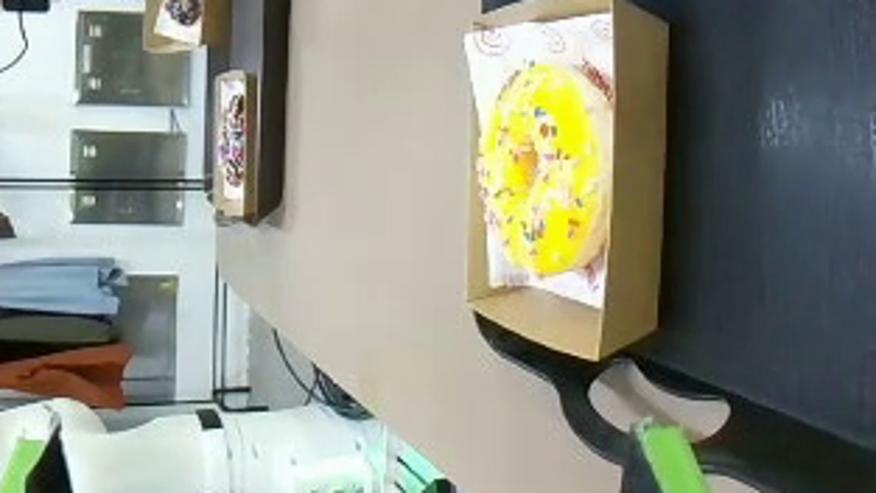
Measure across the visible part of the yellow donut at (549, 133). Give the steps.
True span ≈ 8.7 cm
Edge pixels: (545, 65), (545, 273)
Span in pixels = 273 - 65 = 208 px
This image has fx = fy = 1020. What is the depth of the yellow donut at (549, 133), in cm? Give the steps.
Distance from the camera = focal length × true span / span in pixels = 1020 × 8.7 / 208 = 42.7 cm
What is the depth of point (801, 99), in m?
0.316
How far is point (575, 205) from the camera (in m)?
0.399
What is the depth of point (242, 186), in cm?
99.7
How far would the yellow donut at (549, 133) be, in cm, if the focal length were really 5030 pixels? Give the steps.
Distance from the camera = focal length × true span / span in pixels = 5030 × 8.7 / 208 = 210.4 cm
